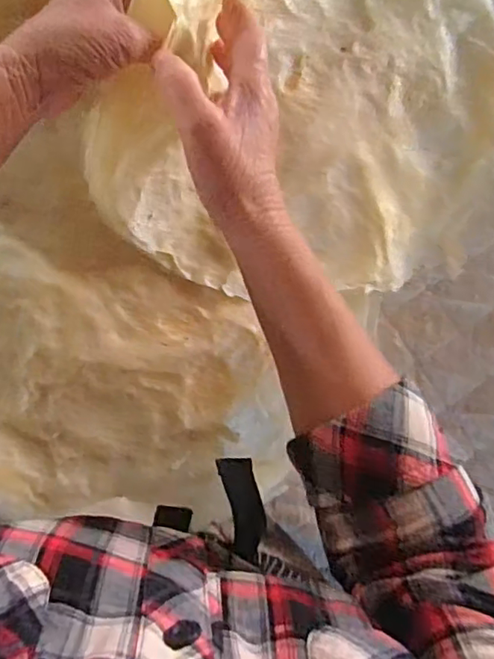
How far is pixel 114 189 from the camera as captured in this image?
0.376 meters

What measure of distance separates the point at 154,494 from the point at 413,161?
34.7 cm

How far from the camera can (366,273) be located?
1.476 ft

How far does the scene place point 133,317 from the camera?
0.433 m

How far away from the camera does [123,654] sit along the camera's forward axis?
0.223 meters

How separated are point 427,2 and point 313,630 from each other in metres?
0.458

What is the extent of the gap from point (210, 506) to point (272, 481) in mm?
54

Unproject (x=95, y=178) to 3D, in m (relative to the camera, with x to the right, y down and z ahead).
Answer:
(-0.114, -0.114, 0.377)

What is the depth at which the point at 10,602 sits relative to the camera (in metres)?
0.235

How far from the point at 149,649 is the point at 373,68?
0.430 meters

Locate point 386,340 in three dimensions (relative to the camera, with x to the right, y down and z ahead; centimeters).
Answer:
(11.1, 0.1, 48.2)

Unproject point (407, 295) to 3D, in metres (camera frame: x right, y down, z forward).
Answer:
(0.132, -0.037, 0.490)

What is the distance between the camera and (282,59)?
0.425 metres

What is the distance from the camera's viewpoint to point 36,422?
0.415 m

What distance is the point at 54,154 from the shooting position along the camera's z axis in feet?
1.303

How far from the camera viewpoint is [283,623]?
0.275m

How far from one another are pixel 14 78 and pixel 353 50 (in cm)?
29.5
